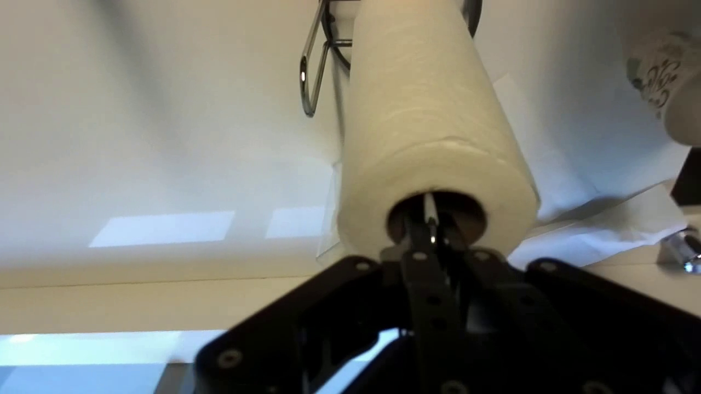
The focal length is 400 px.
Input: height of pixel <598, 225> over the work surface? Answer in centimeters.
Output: 1.9
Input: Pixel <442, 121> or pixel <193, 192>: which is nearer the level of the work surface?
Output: pixel <193, 192>
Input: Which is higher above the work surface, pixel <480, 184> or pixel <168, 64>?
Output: pixel <480, 184>
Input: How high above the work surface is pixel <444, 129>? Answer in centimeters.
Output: 32.8
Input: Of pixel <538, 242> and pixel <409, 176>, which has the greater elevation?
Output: pixel <409, 176>
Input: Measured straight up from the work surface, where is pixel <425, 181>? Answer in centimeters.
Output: 33.7
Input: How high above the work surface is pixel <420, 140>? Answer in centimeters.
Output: 33.3
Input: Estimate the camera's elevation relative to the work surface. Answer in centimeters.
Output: 46.0
